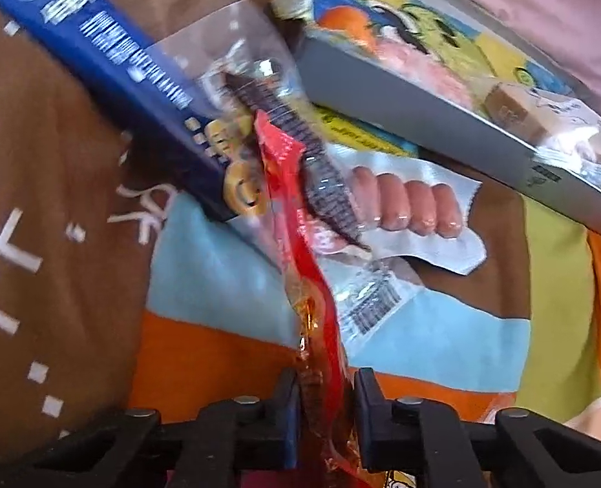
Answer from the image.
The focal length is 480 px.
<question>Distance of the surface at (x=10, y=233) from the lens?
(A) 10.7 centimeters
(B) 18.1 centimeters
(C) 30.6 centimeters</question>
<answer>(A) 10.7 centimeters</answer>
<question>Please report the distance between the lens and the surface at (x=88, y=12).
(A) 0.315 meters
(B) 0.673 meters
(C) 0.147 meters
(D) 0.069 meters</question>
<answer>(C) 0.147 meters</answer>
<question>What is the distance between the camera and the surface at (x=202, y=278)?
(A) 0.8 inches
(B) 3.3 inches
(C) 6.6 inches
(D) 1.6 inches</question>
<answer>(C) 6.6 inches</answer>
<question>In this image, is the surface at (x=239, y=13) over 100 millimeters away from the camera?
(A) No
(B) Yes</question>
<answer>(B) Yes</answer>
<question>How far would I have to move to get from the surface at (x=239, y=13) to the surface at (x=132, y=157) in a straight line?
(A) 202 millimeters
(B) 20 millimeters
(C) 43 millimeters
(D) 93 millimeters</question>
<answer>(D) 93 millimeters</answer>
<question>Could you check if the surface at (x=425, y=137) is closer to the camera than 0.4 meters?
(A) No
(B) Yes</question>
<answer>(B) Yes</answer>
